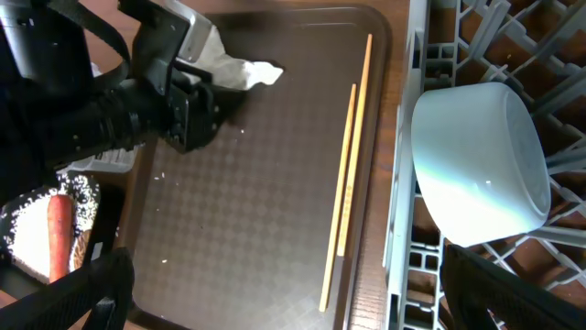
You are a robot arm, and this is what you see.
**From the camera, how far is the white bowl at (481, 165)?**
roughly 17.0 centimetres

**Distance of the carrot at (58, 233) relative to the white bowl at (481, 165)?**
roughly 50.8 centimetres

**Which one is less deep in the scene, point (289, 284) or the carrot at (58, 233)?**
point (289, 284)

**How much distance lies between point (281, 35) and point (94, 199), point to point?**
roughly 35.2 centimetres

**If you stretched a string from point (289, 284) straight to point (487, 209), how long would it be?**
roughly 21.2 centimetres

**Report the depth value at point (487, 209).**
roughly 17.5 centimetres

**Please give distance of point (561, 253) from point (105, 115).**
roughly 38.4 centimetres

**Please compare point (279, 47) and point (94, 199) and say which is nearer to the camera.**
point (279, 47)

